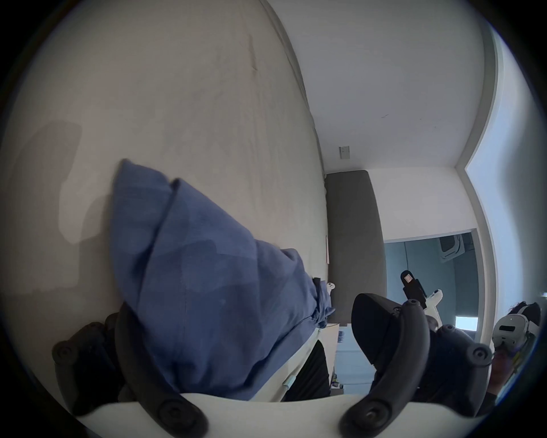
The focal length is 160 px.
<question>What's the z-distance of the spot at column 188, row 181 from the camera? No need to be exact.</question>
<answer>~4 inches</answer>
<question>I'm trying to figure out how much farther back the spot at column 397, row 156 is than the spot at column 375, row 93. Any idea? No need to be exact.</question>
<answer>~19 inches</answer>
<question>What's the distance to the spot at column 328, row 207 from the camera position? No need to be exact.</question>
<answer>~60 inches</answer>
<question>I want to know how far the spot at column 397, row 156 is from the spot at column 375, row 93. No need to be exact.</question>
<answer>~31 inches</answer>
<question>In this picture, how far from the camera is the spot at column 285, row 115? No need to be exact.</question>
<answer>~15 inches</answer>
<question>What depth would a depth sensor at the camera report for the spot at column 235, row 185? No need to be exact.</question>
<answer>~6 inches</answer>
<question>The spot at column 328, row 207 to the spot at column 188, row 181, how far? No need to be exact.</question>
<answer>~61 inches</answer>
